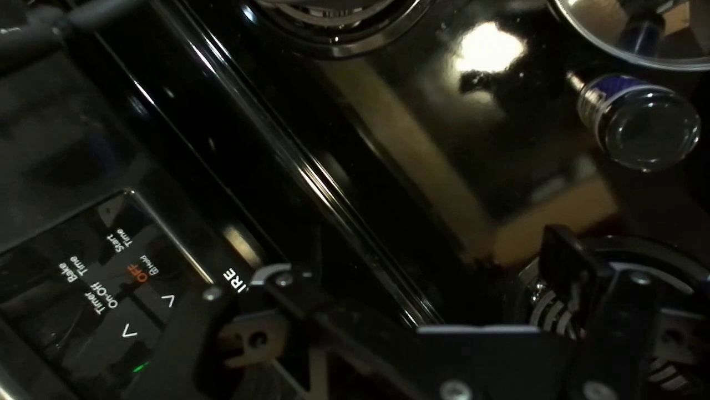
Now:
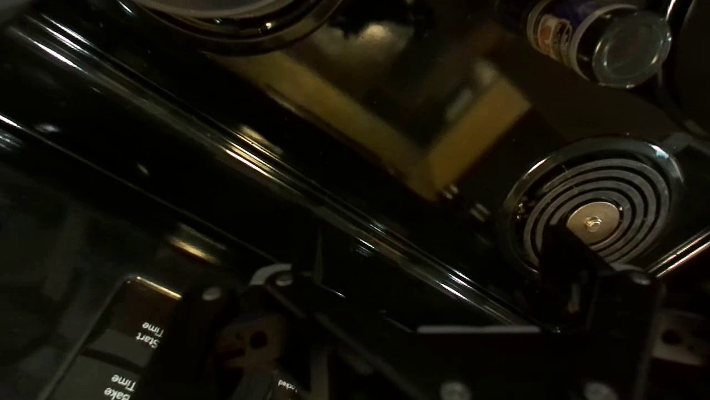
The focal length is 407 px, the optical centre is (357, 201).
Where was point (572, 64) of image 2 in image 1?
[595, 136]
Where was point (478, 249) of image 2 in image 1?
[483, 318]
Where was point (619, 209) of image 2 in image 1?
hidden
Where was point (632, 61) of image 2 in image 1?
[650, 143]
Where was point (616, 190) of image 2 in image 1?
hidden
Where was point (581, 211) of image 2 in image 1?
hidden
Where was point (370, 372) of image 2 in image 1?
on the gripper
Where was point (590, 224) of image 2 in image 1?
hidden
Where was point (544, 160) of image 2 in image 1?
hidden
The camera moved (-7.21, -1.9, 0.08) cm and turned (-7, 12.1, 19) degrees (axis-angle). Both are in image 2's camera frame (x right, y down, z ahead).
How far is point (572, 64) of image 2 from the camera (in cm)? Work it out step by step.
Match in image 1: (595, 136)
Lens distortion: small
Corrected for the turn = (595, 136) rotated by (7, -12.1, -19) degrees = (459, 35)
Parallax in x = 459 - 572 = -113 px
Pixels from centre = 459 - 357 = 102 px
Depth = (focal length · move right - pixels from centre · move ahead) / parallax = (407 · (-7.21) - 102 · 0.08) / (-113) = (-2934.47 - 8.16) / (-113) = -2942.63 / (-113) = 26.0 cm
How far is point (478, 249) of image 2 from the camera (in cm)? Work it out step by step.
Match in image 1: (483, 318)
Lens distortion: small
Corrected for the turn = (483, 318) rotated by (7, -12.1, -19) degrees = (414, 232)
Parallax in x = 414 - 478 = -64 px
Pixels from centre = 414 - 357 = 57 px
Depth = (focal length · move right - pixels from centre · move ahead) / parallax = (407 · (-7.21) - 57 · 0.08) / (-64) = (-2934.47 - 4.56) / (-64) = -2939.03 / (-64) = 45.9 cm
